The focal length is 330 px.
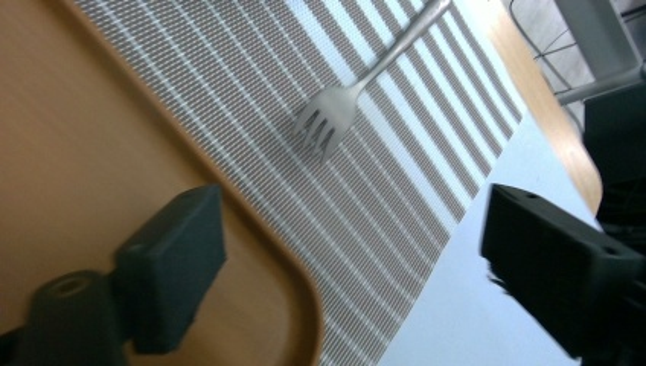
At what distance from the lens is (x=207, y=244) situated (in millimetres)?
81

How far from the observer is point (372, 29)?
0.188m

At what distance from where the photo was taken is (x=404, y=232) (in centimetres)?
18.0

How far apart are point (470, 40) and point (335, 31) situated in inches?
4.82

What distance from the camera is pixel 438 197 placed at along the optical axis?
198 millimetres

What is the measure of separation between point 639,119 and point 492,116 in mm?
3090

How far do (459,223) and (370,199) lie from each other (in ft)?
0.232

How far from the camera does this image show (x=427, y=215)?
0.191 m

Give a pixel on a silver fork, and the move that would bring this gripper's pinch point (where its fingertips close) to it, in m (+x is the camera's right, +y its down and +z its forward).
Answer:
[335, 115], offset (-0.002, -0.040, 0.052)

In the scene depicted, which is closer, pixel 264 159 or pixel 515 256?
pixel 515 256

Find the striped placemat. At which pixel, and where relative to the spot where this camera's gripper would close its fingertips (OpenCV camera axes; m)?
[229,92], offset (-0.048, -0.044, 0.027)

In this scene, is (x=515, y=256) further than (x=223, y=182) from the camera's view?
No

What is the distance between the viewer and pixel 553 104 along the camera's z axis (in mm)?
314

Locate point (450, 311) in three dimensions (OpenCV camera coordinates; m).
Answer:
(0.073, 0.074, 0.189)

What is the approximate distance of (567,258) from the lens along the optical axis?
6.7 cm

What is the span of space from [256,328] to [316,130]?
0.294ft

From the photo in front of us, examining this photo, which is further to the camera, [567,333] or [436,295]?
[436,295]

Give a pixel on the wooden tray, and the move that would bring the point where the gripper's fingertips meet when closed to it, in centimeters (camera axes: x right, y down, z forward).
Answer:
(92, 153), offset (-8.5, -1.6, -0.4)

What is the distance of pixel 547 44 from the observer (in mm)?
2088

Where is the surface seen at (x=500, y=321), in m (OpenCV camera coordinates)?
(0.114, 0.089, 0.211)
